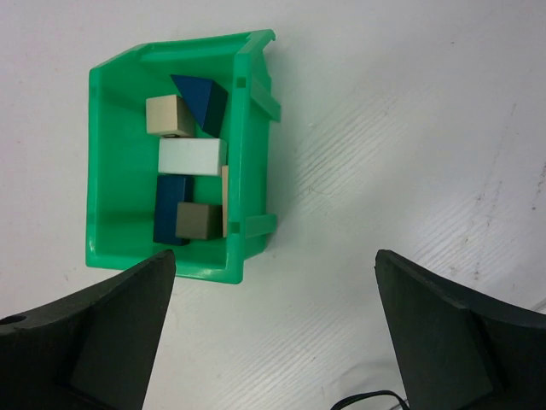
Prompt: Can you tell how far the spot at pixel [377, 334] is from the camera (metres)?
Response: Its depth is about 0.25 m.

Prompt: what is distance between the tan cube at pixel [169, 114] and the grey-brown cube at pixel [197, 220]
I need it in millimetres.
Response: That's roughly 86 mm.

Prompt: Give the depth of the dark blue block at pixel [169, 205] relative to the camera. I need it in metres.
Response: The dark blue block at pixel [169, 205] sits about 0.27 m away.

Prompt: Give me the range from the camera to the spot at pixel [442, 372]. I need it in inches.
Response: It's 4 in away.

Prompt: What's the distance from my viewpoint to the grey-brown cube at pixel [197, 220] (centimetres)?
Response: That's 25 cm.

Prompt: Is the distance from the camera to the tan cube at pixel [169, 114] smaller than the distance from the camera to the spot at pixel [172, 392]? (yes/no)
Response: Yes.

